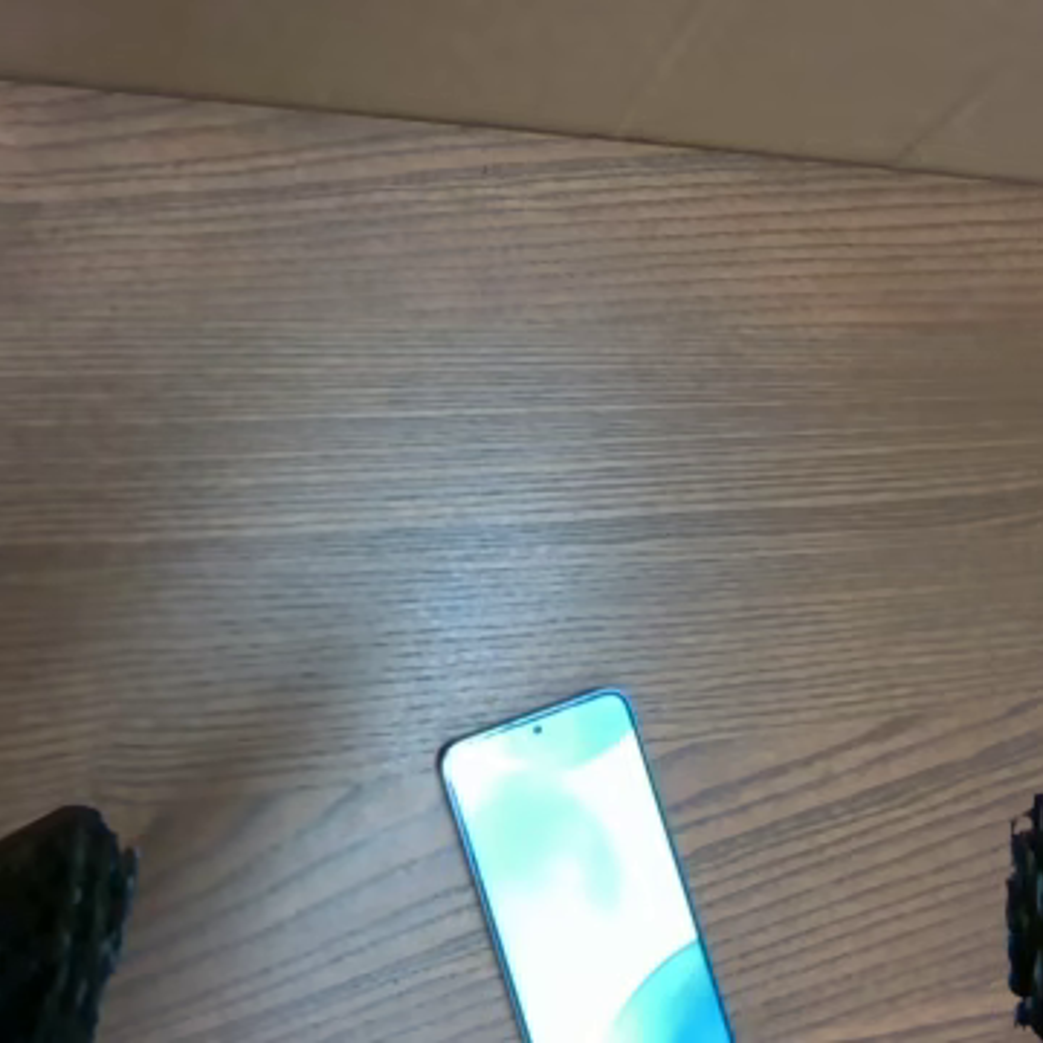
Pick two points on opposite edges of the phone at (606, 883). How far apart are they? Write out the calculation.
Real size ≈ 7.5 cm
Edge pixels: (489, 920), (680, 860)
Apparent size = sqrt((680 - 489)^2 + (920 - 860)^2) = 200 px
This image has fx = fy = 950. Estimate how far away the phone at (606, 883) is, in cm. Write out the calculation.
Depth = focal length * real size / apparent size = 950 * 7.5 / 200 = 35.6 cm
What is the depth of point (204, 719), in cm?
32.1
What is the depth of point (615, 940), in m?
0.35
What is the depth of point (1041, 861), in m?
0.09
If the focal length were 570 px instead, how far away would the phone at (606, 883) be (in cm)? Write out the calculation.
Depth = focal length * real size / apparent size = 570 * 7.5 / 200 = 21.4 cm
